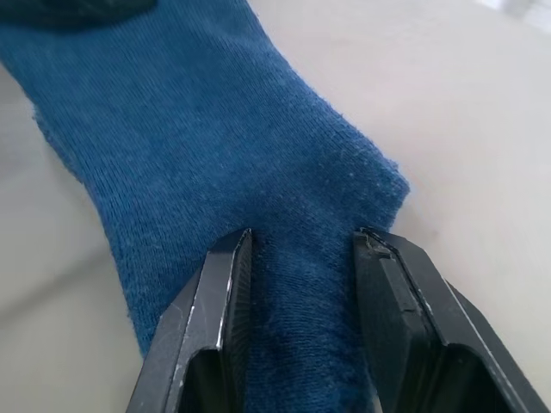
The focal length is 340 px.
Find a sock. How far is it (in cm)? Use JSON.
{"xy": [195, 139], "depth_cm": 11.0}
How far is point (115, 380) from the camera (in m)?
0.08
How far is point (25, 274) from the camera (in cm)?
9.6
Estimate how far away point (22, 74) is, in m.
0.12
